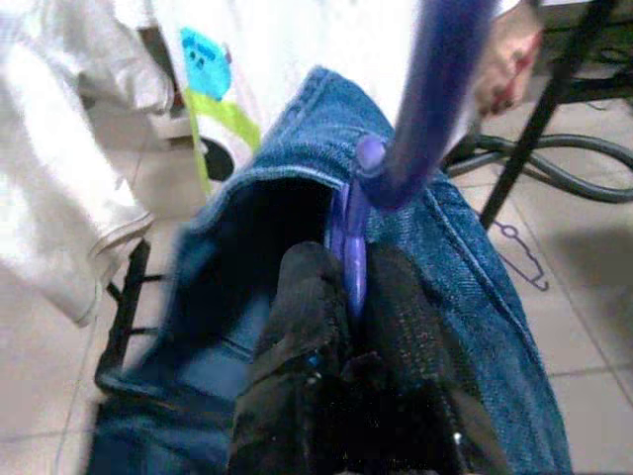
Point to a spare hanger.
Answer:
(519, 252)

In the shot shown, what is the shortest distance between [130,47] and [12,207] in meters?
0.270

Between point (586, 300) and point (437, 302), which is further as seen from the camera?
point (586, 300)

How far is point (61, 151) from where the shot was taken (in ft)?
1.445

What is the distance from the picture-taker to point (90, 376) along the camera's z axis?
0.819 m

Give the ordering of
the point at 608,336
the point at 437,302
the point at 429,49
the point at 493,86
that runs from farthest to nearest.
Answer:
the point at 608,336
the point at 493,86
the point at 437,302
the point at 429,49

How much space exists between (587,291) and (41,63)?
3.500ft

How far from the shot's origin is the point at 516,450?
92 millimetres

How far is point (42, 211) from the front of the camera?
41.7 cm

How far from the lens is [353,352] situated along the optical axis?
0.066 metres

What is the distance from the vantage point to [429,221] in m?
0.106

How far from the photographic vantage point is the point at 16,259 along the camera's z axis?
0.386m

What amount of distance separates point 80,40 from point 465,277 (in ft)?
1.875

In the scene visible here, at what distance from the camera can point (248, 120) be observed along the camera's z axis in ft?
1.572

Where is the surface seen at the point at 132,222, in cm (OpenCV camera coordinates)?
(-22.7, -1.3, 49.2)

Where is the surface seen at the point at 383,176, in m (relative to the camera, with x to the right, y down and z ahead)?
(0.010, -0.008, 0.058)

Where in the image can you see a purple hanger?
[435, 110]

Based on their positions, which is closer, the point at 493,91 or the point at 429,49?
the point at 429,49
